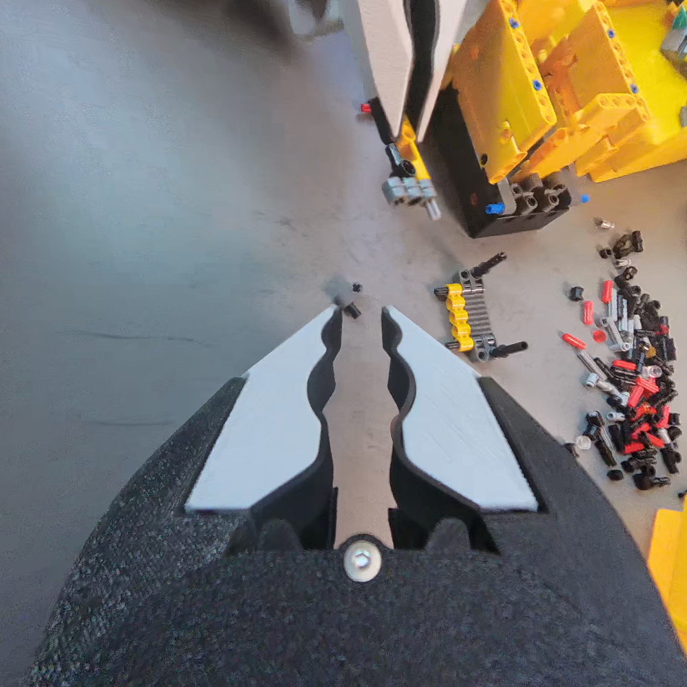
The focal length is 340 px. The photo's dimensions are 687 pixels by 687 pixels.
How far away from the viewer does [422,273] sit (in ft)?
0.640

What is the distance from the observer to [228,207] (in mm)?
177

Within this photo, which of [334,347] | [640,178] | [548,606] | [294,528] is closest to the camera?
[548,606]

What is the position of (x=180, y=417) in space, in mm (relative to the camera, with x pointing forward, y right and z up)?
(154, -71, -32)

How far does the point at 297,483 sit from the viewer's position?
68 millimetres

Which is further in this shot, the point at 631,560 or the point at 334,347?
the point at 334,347

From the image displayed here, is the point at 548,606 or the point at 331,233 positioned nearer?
the point at 548,606

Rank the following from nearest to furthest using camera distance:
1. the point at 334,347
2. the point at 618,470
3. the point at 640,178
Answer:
the point at 334,347 < the point at 618,470 < the point at 640,178

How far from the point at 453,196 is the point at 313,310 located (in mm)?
120

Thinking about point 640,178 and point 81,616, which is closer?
point 81,616

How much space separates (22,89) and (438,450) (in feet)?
0.777

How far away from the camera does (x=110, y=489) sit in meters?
0.143

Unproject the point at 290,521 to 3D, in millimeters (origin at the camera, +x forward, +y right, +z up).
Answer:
(71, -11, -37)

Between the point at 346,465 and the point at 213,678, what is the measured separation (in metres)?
0.126

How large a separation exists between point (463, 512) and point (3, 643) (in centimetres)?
17.3

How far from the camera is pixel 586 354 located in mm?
206

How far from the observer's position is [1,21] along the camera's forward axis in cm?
16.9

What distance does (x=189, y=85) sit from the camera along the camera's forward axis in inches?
7.26

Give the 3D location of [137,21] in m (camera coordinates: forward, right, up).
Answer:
(0.184, -0.107, 0.169)

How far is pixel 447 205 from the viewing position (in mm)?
208

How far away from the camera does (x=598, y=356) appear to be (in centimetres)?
21.4

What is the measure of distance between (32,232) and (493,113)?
0.218m

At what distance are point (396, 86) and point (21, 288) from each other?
0.170m
